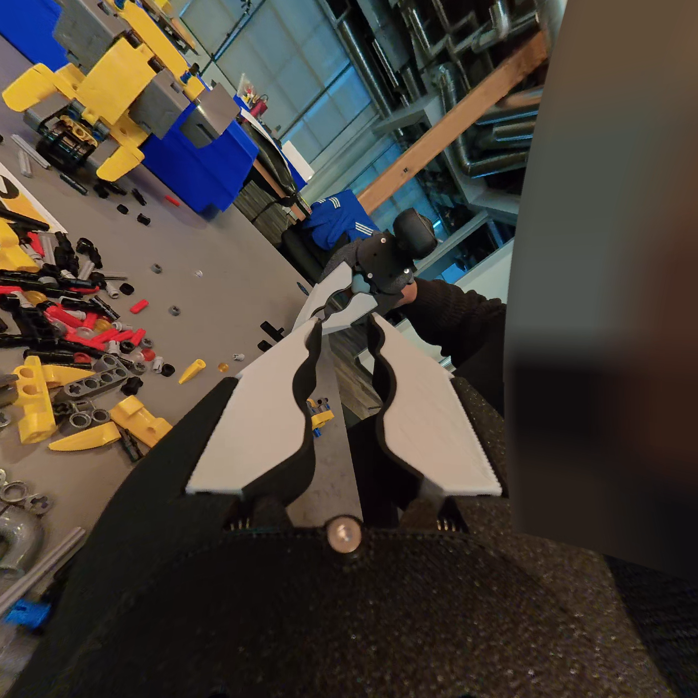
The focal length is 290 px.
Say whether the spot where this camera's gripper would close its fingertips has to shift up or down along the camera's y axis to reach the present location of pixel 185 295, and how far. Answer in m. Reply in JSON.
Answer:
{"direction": "up", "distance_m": 0.032}

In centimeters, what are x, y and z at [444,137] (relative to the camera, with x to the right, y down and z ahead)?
(81.7, -180.8, 250.8)

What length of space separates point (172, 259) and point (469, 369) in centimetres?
33.5

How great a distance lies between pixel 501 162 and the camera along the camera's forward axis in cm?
320.2

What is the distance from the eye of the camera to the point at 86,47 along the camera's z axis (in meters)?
0.201

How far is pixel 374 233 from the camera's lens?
1.117 feet

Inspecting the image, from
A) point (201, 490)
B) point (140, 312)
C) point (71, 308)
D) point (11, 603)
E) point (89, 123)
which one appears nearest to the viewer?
point (201, 490)

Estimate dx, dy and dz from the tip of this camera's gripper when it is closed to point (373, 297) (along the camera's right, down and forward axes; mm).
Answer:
(29, -46, 192)

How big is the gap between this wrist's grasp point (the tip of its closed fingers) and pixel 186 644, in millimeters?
127

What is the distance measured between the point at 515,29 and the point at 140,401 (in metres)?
3.464

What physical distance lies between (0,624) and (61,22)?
1.066ft

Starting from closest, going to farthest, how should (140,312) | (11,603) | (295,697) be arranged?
(295,697), (11,603), (140,312)

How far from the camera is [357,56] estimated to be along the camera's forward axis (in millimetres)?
4789

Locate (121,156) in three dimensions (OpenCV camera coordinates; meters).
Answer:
(-0.183, -0.155, 0.236)

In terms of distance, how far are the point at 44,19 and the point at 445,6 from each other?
4612 millimetres

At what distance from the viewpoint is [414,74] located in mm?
4141

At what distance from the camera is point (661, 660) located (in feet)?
0.492

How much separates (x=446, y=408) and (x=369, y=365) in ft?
10.825

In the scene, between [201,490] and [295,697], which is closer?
[295,697]

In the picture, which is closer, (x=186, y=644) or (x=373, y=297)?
(x=186, y=644)

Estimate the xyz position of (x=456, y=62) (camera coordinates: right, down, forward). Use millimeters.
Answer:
(1149, -3072, 3142)

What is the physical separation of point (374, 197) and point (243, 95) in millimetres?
1228

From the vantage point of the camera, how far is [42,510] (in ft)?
0.331

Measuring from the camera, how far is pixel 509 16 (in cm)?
209.3

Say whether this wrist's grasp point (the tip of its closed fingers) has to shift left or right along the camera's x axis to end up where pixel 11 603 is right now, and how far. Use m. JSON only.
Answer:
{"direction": "left", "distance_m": 0.096}

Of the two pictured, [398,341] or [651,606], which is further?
[651,606]

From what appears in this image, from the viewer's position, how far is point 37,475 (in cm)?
10.8
